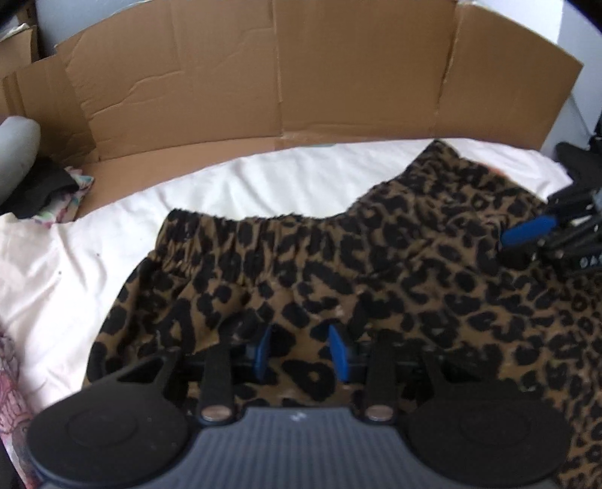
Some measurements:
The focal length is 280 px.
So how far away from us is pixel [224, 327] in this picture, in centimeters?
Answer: 14.6 cm.
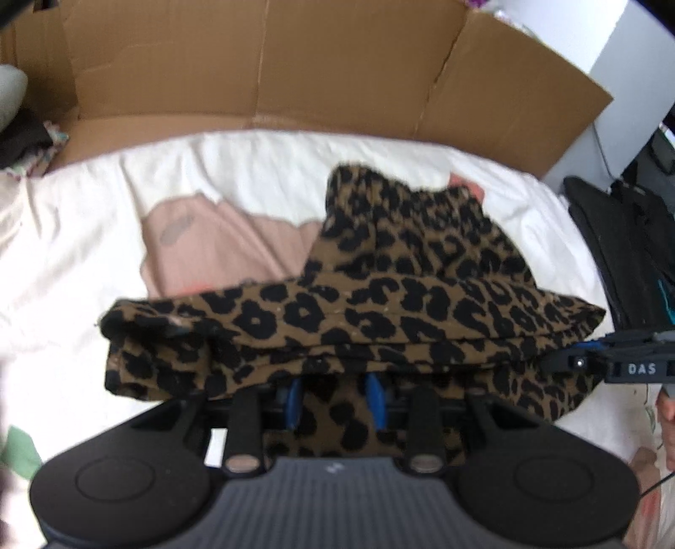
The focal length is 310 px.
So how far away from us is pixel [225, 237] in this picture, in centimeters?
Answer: 21.4 cm.
